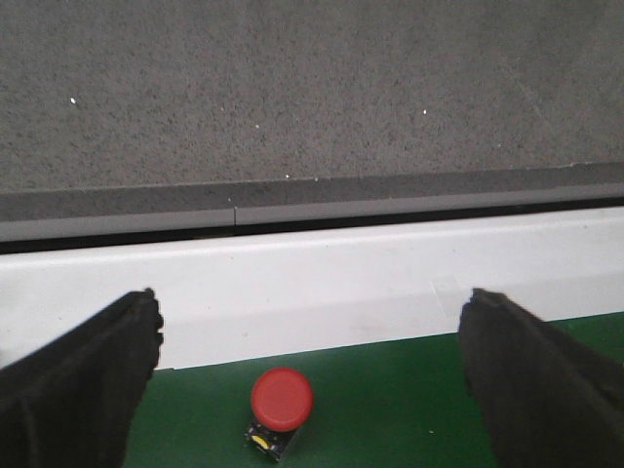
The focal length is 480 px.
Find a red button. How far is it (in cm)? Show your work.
Location: (283, 397)
Edge pixels: (282, 368), (282, 431)
Size in the image = 431 − 368 = 63 px
True size ≈ 3.8 cm
Depth = focal length × true size ÷ size in the image = 480 × 3.8 ÷ 63 = 29.0 cm
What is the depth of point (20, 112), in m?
0.488
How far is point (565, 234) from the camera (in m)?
0.601
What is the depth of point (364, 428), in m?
0.363
